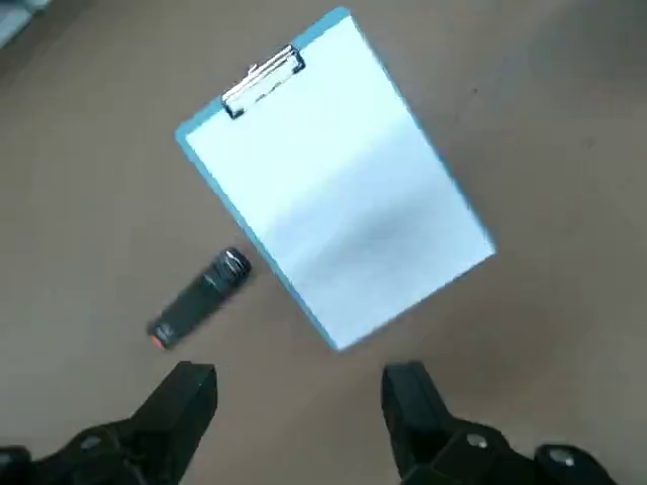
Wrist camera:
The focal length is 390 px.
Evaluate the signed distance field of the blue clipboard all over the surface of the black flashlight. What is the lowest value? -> 1.6cm.
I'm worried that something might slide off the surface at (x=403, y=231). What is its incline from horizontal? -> 0°.
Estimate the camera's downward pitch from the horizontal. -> 79°.
